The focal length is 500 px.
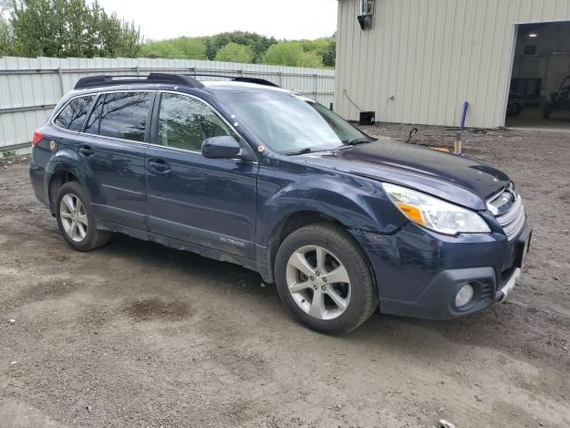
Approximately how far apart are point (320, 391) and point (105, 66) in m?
12.6

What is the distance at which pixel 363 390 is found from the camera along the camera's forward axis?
2917 mm

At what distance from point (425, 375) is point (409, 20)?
47.7 ft

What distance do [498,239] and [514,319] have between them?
92 centimetres

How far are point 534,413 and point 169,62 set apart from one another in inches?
590

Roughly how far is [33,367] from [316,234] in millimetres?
1985

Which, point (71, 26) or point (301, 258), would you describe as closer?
point (301, 258)

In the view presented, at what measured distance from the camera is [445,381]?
3.01 meters

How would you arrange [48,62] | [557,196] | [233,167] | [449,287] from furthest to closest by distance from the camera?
[48,62], [557,196], [233,167], [449,287]

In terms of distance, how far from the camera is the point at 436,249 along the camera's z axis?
2.99m

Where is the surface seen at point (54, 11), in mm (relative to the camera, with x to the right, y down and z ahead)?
(-10545, -9253, 22944)

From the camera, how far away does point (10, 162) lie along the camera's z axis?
1064cm

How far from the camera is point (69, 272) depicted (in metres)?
4.73

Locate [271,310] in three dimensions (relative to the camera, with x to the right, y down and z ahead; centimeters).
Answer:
(-11, 75, 393)

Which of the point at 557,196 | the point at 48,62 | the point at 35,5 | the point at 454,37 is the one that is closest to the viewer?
the point at 557,196

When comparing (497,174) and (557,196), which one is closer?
(497,174)

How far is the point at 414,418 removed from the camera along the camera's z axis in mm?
2672

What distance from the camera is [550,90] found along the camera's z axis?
913 inches

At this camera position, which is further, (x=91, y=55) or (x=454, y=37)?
(x=91, y=55)

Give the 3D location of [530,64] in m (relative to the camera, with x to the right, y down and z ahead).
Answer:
(11.49, -7.01, 23.62)

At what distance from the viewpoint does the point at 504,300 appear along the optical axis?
368 cm

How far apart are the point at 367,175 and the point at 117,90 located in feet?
9.28

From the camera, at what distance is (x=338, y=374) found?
3.07 meters
